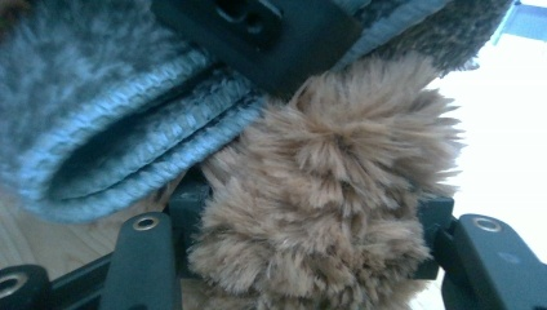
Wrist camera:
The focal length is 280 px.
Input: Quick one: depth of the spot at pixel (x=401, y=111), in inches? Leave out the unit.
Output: 2.7
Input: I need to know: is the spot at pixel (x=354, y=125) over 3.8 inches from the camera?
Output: no
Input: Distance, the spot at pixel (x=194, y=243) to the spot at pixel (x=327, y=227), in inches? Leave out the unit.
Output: 1.4
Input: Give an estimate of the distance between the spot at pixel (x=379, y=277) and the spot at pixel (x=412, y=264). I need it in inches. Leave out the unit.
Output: 0.3
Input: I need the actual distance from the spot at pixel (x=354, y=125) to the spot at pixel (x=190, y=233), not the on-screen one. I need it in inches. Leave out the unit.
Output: 1.9
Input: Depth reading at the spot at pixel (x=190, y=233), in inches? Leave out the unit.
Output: 2.8
